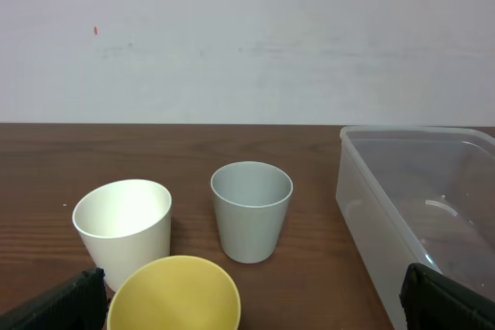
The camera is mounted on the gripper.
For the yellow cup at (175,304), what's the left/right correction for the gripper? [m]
0.053 left

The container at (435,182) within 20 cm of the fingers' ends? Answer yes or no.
No

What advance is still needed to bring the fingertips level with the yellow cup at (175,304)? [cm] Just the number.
9.0

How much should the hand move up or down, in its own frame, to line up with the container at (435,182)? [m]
0.121 down

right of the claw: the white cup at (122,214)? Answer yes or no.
No

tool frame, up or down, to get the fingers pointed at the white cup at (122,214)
down

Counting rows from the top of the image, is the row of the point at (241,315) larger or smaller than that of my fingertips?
Larger

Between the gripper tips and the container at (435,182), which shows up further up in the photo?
The container at (435,182)

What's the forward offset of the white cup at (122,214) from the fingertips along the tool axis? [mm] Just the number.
174

